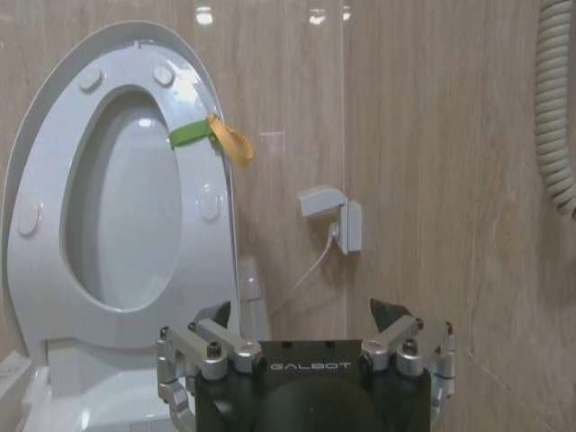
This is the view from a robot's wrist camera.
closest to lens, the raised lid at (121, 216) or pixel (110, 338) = pixel (110, 338)
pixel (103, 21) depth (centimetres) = 78
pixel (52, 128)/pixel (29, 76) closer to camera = pixel (52, 128)
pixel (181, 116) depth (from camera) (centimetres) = 53
